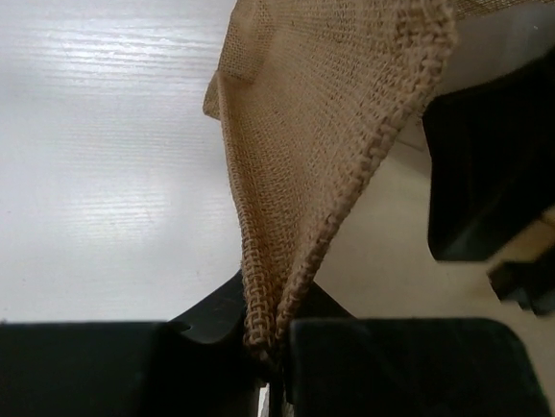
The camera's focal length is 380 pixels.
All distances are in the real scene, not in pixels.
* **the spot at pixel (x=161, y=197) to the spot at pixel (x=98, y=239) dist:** 65 mm.
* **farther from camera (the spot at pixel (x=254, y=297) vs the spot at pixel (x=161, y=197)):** The spot at pixel (x=161, y=197).
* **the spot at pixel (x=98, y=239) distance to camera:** 316 mm.
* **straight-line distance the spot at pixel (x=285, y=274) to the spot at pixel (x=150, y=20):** 243 mm.
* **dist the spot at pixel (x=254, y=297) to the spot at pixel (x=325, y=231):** 24 mm.
